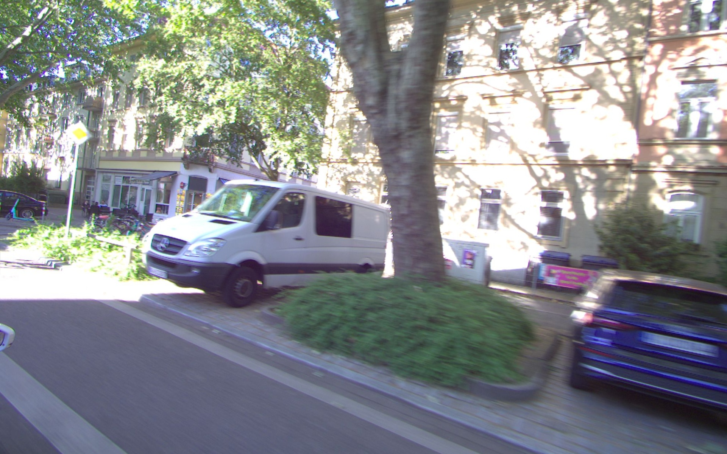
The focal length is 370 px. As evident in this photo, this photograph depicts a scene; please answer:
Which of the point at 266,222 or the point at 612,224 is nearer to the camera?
the point at 266,222

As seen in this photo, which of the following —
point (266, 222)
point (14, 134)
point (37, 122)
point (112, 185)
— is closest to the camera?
point (266, 222)

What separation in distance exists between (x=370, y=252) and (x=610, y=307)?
6.01 m

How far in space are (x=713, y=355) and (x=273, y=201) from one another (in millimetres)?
6092

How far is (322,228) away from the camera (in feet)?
25.8

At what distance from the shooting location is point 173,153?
2880 cm

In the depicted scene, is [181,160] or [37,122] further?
[37,122]

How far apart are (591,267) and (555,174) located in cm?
389

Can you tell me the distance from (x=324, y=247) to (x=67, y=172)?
43.4 m

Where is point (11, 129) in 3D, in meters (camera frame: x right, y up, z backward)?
(-45.02, 13.24, -47.63)

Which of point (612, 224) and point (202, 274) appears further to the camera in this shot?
point (612, 224)

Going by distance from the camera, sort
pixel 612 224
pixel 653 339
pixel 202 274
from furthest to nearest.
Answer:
pixel 612 224 > pixel 202 274 > pixel 653 339

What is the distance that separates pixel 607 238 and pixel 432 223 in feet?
27.9

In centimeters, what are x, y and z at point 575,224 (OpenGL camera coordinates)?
(812, 48, -1444)

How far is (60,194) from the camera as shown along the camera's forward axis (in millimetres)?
33222

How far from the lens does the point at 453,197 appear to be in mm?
17006

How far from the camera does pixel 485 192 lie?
16261 millimetres

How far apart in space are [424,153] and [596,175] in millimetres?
11878

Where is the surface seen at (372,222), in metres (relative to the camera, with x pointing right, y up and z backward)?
(0.19, 0.35, -9.50)

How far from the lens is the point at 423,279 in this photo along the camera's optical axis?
5652mm

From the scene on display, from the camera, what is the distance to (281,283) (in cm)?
703

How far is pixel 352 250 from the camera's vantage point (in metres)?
8.79

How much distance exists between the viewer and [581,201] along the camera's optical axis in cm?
1439
